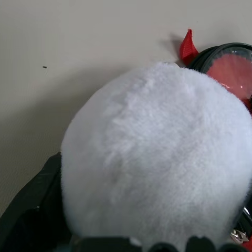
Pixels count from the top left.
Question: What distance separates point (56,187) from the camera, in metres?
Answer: 0.067 m

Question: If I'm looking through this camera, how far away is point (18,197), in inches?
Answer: 2.5 in

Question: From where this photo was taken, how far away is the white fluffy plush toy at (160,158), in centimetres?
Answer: 6.0 cm

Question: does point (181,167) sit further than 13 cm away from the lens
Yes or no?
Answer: no

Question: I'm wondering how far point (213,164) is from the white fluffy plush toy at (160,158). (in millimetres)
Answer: 16 mm

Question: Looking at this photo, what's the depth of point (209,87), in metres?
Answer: 0.067 m

